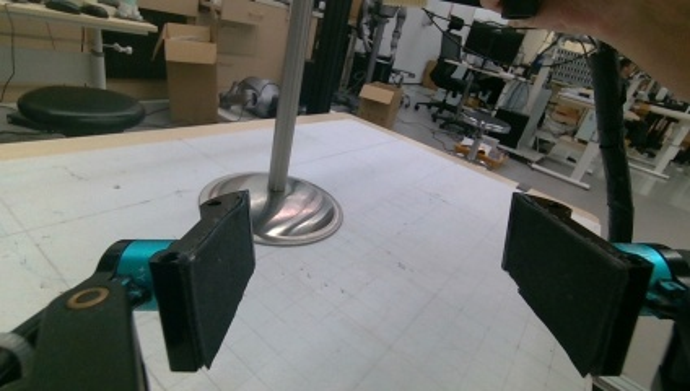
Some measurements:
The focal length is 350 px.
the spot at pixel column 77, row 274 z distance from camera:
23.9 centimetres
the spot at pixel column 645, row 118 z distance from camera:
390.5 centimetres
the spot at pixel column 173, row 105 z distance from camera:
213.5 centimetres
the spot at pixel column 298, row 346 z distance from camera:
22.9 centimetres
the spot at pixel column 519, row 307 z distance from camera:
31.7 centimetres
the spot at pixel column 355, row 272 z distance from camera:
30.8 centimetres
